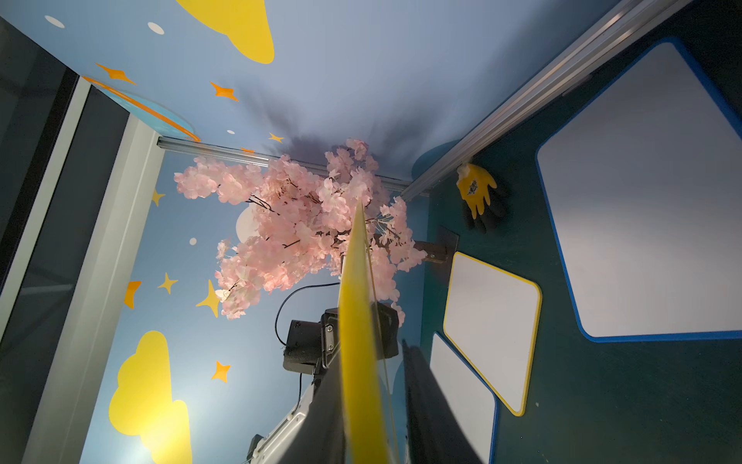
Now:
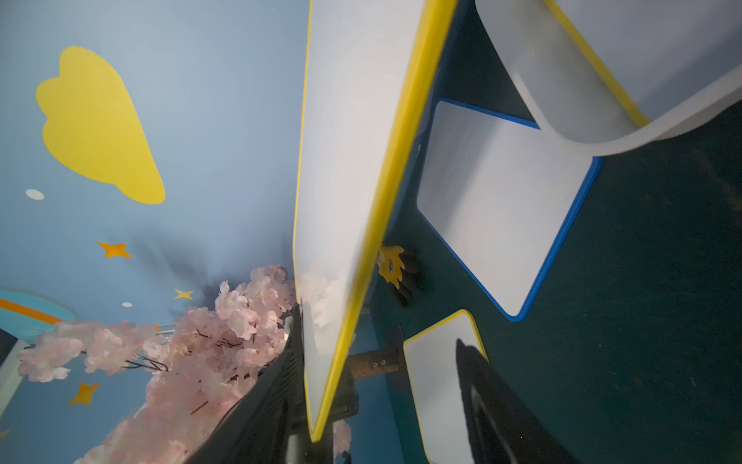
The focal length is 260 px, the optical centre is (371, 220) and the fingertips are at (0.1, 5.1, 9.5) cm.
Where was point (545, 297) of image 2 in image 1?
[637, 353]
